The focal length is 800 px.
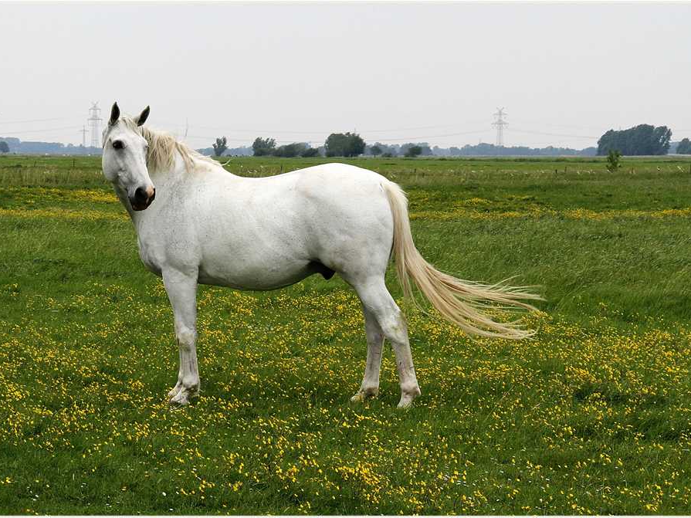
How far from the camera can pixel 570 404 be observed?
8.97 m

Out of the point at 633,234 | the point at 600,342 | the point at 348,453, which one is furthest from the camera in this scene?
the point at 633,234

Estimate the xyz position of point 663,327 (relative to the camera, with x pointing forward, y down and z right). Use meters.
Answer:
(13.29, 1.14, 5.25)

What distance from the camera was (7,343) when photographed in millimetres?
11417

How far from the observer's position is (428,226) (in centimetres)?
2296

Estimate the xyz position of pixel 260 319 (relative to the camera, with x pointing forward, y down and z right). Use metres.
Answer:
(13.65, 1.03, -1.45)

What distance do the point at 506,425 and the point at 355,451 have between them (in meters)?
1.75

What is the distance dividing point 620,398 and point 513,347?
259 centimetres

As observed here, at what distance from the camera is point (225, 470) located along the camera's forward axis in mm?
7021

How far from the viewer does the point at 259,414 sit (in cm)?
853

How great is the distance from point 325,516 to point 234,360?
5026mm

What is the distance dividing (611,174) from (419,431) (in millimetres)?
51353

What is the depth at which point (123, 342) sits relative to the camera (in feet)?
39.1

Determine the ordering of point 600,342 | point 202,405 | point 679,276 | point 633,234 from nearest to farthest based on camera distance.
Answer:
point 202,405
point 600,342
point 679,276
point 633,234

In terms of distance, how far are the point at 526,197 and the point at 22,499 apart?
1246 inches

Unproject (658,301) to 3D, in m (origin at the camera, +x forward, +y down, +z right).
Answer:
(14.54, 0.77, 5.65)

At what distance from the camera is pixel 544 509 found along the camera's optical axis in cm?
644

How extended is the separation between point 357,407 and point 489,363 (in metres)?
2.72

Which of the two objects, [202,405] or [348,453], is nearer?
[348,453]

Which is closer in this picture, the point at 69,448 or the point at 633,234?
the point at 69,448

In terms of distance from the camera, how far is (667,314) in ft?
46.1

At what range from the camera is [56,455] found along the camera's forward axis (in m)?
7.36
